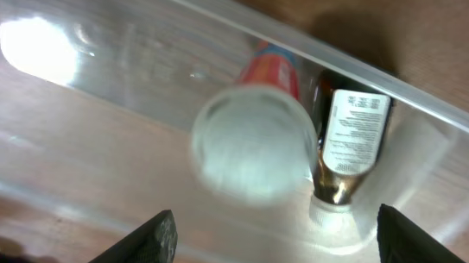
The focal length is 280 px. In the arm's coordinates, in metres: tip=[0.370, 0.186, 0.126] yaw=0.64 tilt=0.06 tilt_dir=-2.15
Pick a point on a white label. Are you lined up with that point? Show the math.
White label: pixel (358, 108)
Going straight down, the gripper lands at: (276, 92)
Error right in the image ≈ 0.053 m
Error up in the image ≈ 0.006 m (as if seen from straight overhead; perspective puts the point's pixel below the landing spot)
Image right, in the arm's axes = (cos(yaw), sin(yaw)) = (cos(0.64), sin(0.64)) = (0.802, 0.597)
Image up, in the arm's axes = (-sin(yaw), cos(yaw)) = (-0.597, 0.802)
Move = error right × image right + error up × image up = 0.053 × (0.802, 0.597) + 0.006 × (-0.597, 0.802) = (0.039, 0.036) m
Target = tip + move = (0.370, 0.186) + (0.039, 0.036) = (0.409, 0.222) m
Distance to move = √(0.039² + 0.036²) = 0.053 m
Lined up (within 0.02 m)? 0.053 ≥ 0.02, so no
